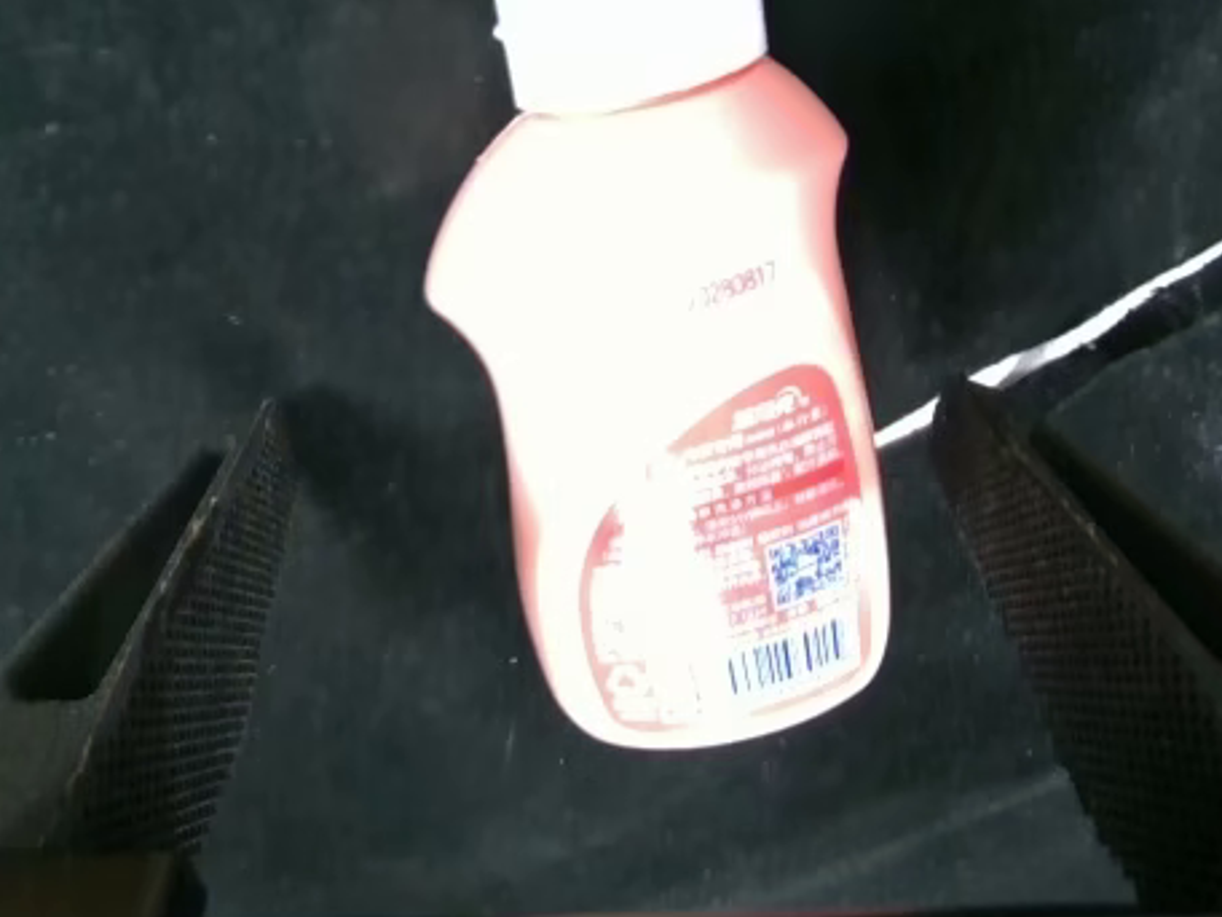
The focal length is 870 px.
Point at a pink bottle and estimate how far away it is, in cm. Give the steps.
Position in the image: (660, 411)
Opposite edges: (486, 371), (854, 332)
Size in pixels = √((854 - 486)² + (371 - 332)²) = 370 px
Real size ≈ 4.4 cm
Distance = focal length · real size / size in pixels = 870 · 4.4 / 370 = 10.3 cm
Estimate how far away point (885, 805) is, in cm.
18.1
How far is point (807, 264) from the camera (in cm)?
9.5
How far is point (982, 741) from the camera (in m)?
0.175
